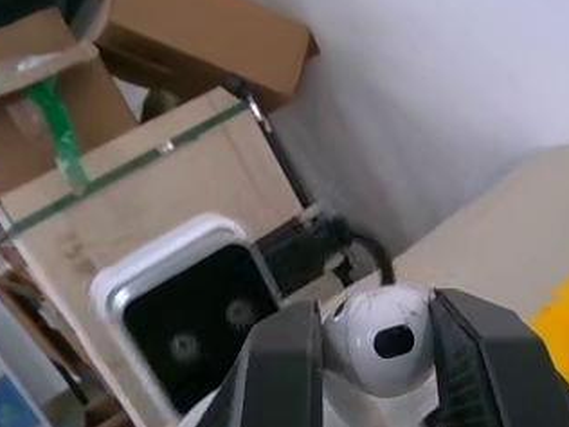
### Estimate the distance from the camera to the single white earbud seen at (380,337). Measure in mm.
From the lens, the single white earbud seen at (380,337) is about 97 mm away.

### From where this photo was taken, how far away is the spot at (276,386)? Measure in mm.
Relative to the camera, the spot at (276,386) sits at a depth of 72 mm.

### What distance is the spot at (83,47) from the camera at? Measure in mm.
The distance between the lens and the spot at (83,47) is 1184 mm.

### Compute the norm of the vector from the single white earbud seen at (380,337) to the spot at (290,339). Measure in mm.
The direct distance between the single white earbud seen at (380,337) and the spot at (290,339) works out to 21 mm.

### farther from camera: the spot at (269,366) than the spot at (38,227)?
no

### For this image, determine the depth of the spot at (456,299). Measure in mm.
The estimated depth of the spot at (456,299) from the camera is 95 mm.

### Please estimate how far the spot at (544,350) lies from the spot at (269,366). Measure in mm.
The distance of the spot at (544,350) from the spot at (269,366) is about 30 mm.

